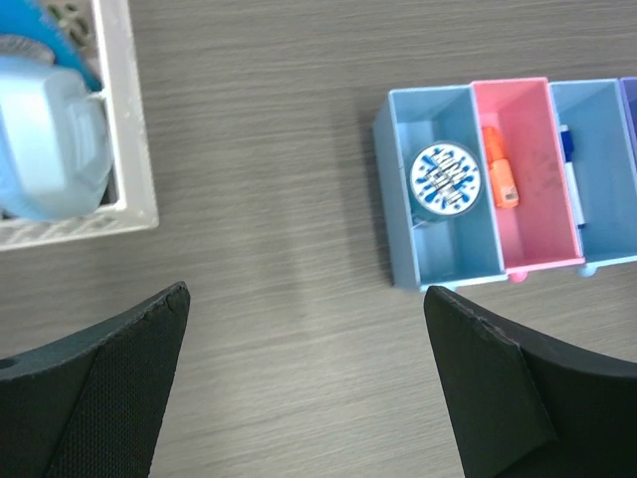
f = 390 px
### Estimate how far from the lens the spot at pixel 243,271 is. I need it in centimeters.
35.8 centimeters

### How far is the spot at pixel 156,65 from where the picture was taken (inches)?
14.4 inches

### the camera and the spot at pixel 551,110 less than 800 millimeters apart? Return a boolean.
true

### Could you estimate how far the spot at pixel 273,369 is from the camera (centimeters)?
35.3 centimeters

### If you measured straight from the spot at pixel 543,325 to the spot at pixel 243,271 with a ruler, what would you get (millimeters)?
308 millimeters

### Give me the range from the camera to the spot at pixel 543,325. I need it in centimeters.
39.7 centimeters

